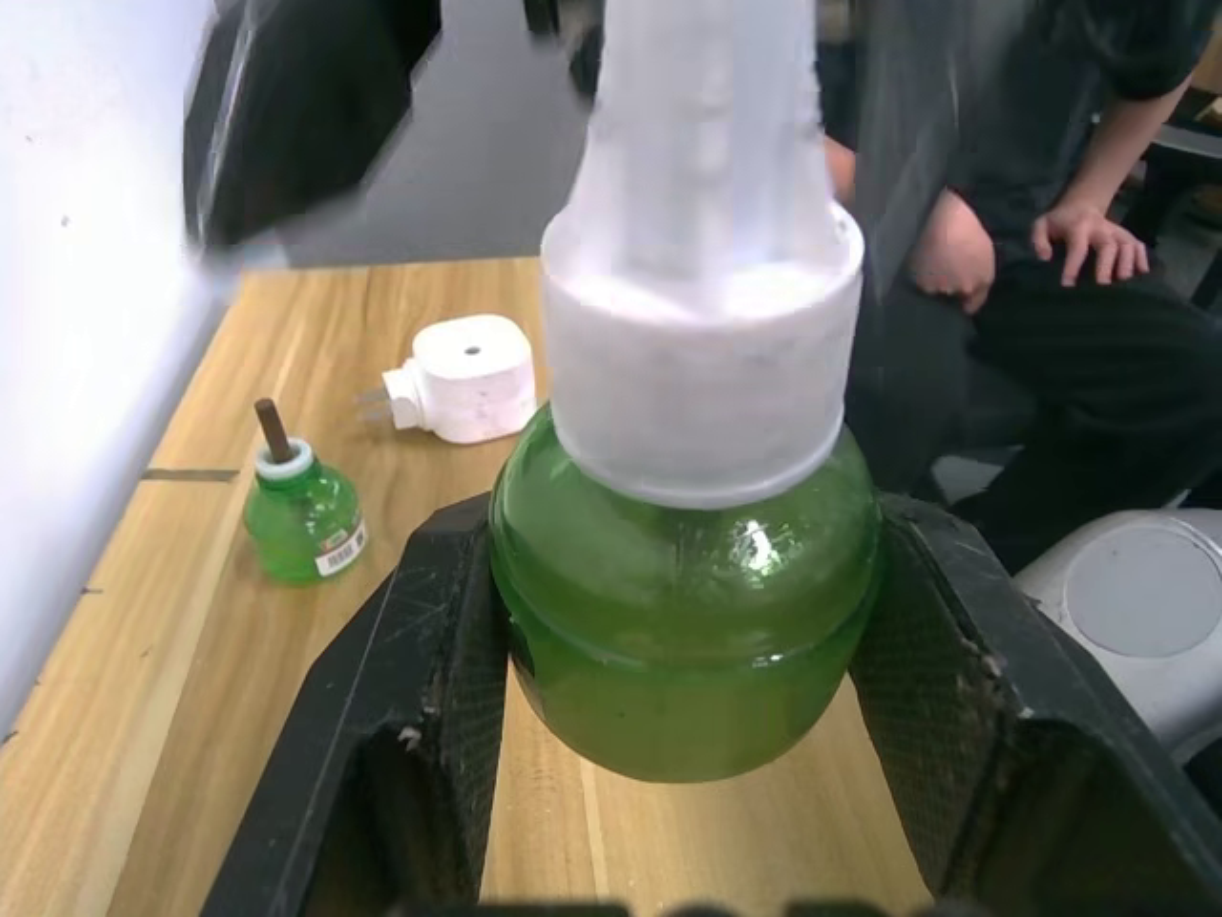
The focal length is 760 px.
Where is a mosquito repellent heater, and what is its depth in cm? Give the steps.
Position in the image: (468, 379)
Edges: (390, 396), (532, 368)
Apparent size = √((532 - 390)² + (396 - 368)²) = 145 px
Real size ≈ 7.1 cm
Depth = focal length × real size / apparent size = 760 × 7.1 / 145 = 37.2 cm
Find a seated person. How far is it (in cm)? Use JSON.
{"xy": [1039, 232], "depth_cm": 92.8}
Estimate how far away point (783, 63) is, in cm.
5.2
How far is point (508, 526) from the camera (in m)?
0.073
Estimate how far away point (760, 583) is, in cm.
6.6
